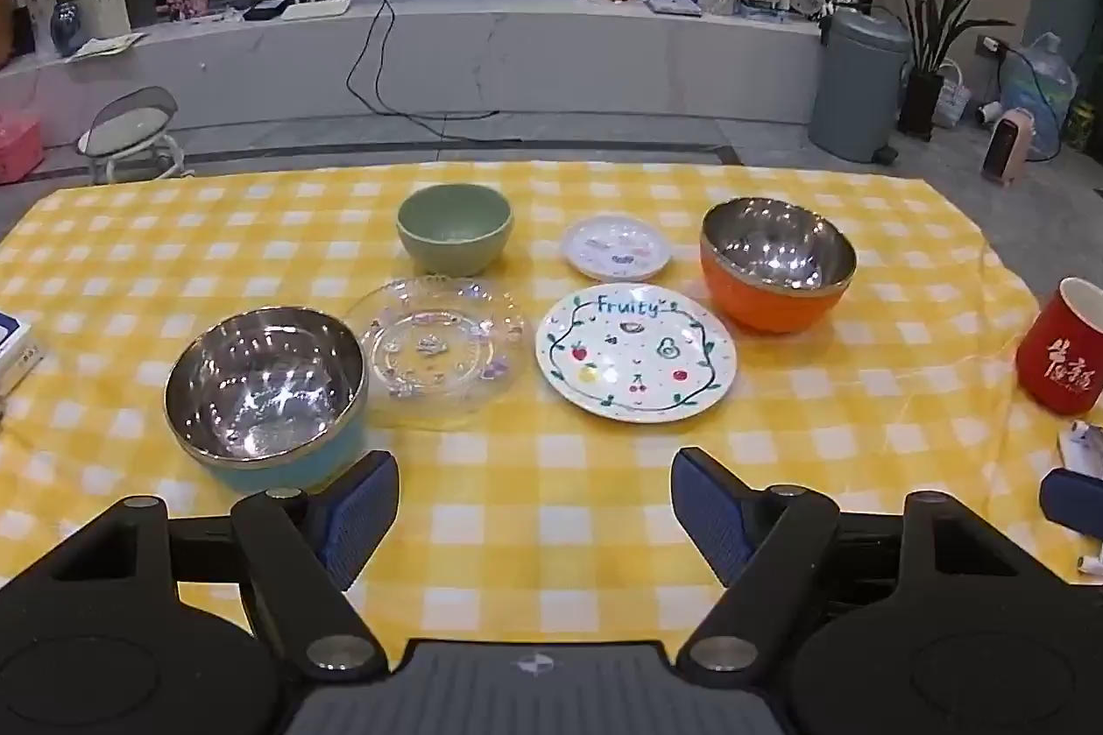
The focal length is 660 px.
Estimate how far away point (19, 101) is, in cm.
161.4
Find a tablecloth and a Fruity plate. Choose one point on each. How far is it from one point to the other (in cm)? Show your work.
Tablecloth: pixel (531, 509), depth: about 37.4 cm
Fruity plate: pixel (635, 355), depth: about 47.1 cm
Gap across the image: about 11.3 cm
Depth gap = 47.1 - 37.4 = 9.7 cm
Distance = sqrt(gap across the image^2 + depth gap^2) = sqrt(11.3^2 + 9.7^2) = 14.9 cm
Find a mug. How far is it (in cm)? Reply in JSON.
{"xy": [1073, 356], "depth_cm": 39.0}
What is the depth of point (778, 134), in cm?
178.0
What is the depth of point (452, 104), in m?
1.78
